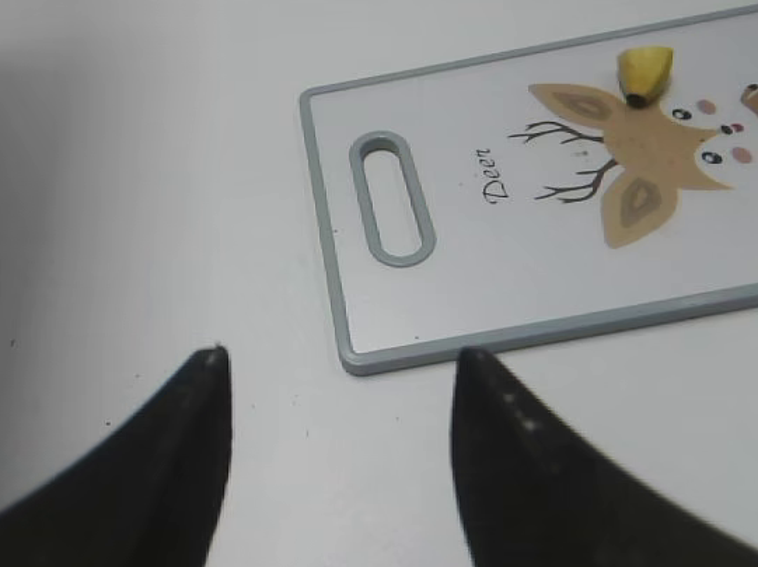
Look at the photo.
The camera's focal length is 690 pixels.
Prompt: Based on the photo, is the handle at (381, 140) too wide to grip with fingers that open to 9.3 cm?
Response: no

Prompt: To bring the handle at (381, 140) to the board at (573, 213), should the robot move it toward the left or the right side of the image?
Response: right

